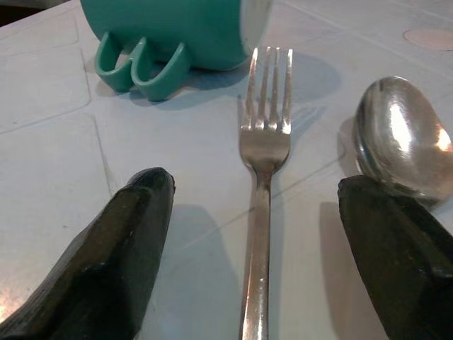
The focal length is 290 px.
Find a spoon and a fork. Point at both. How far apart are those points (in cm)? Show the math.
Spoon: at (403, 144), depth ≈ 11.3 cm
Fork: at (265, 137), depth ≈ 12.9 cm
Gap in the image plane ≈ 5.3 cm
Depth gap = 12.9 − 11.3 = 1.6 cm
Distance = √(gap in the image plane² + depth gap²) = √(5.3² + 1.6²) = 5.5 cm
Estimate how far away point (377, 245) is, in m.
0.074
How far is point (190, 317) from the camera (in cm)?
8.4
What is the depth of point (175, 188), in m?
0.119
